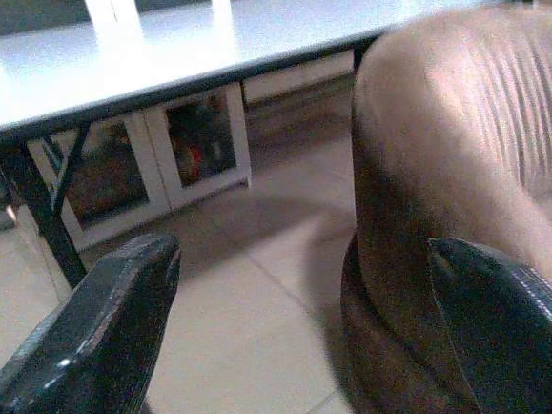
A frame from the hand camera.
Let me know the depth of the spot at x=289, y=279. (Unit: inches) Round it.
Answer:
roughly 43 inches
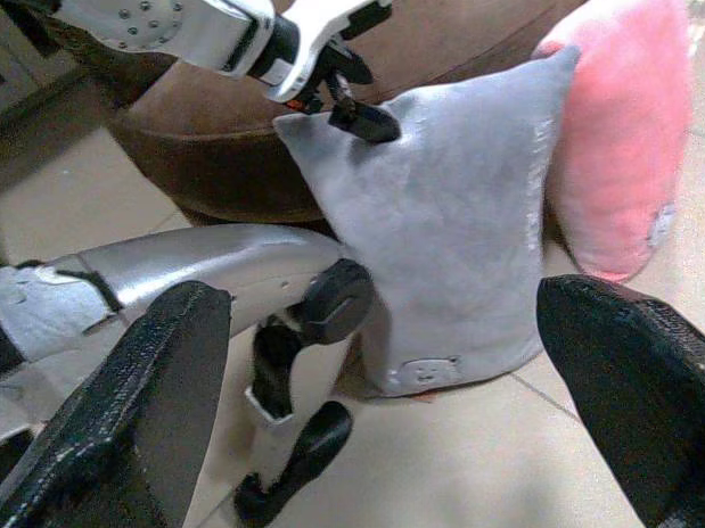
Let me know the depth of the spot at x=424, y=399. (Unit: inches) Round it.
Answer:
roughly 25 inches
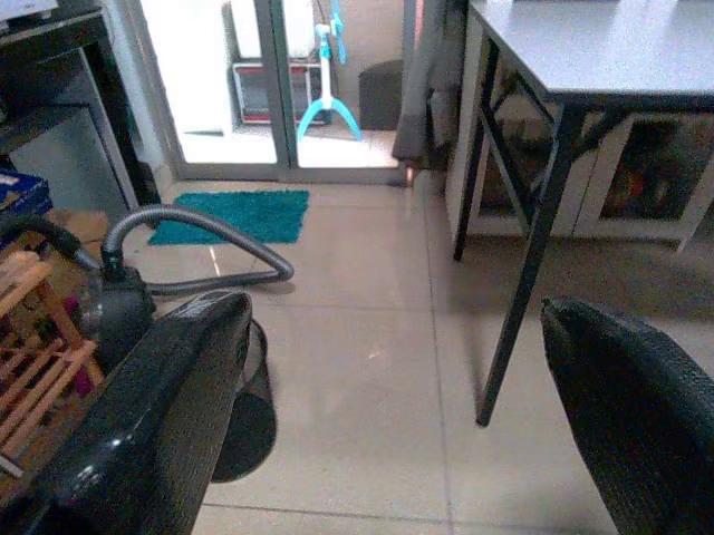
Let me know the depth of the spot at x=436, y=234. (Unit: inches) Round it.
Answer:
roughly 55 inches
